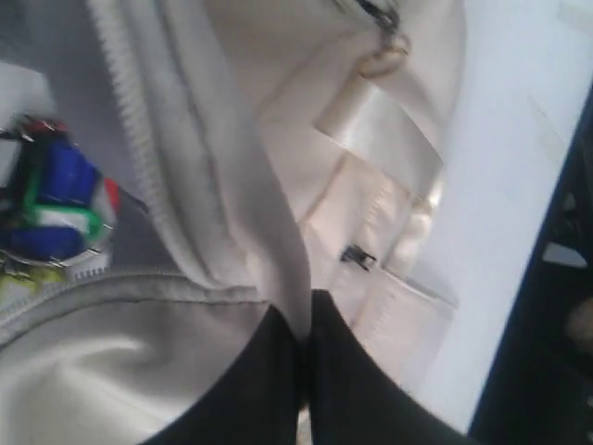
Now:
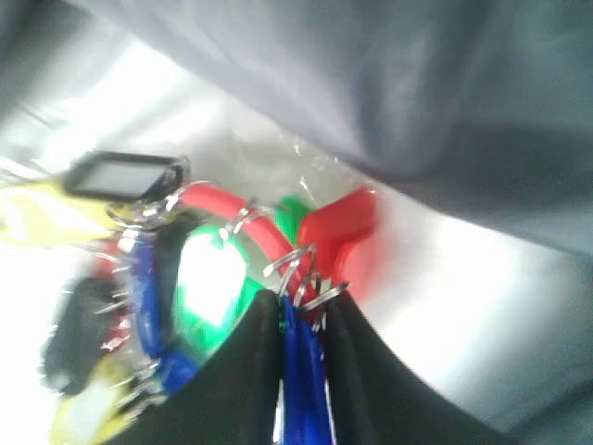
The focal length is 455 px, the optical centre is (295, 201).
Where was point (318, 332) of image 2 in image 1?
moved
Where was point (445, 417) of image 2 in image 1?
on the gripper
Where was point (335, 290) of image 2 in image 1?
moved
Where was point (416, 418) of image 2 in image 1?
on the gripper
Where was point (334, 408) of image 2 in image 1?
on the gripper
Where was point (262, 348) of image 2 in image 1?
on the gripper
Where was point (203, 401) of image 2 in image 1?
on the gripper
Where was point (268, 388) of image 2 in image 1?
on the gripper
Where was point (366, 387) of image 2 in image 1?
on the gripper
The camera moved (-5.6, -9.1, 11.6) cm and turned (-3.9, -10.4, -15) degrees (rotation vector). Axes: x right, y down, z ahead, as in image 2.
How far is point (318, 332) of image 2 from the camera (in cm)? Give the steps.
Same point in image 1: it moved, so can't triangulate
Estimated depth ≈ 10.9 cm
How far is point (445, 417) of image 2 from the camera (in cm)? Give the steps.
Same point in image 1: it moves with the camera, so can't triangulate
Estimated depth ≈ 6.5 cm
